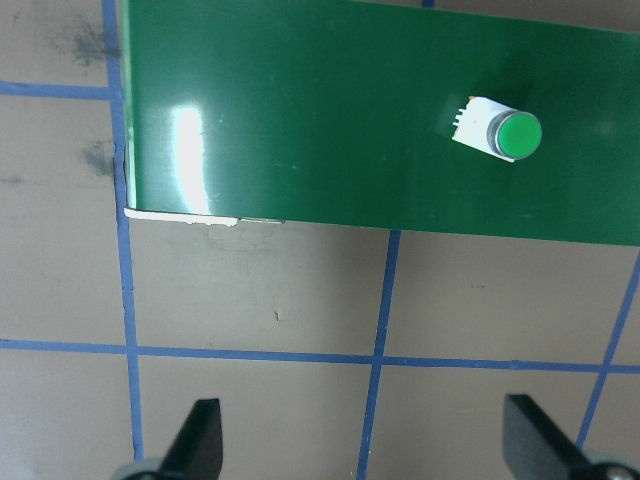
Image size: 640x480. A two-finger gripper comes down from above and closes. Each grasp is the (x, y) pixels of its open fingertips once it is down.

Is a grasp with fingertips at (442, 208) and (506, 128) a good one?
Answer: No

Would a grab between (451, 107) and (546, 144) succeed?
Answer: Yes

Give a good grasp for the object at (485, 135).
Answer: [[483, 170], [504, 86]]

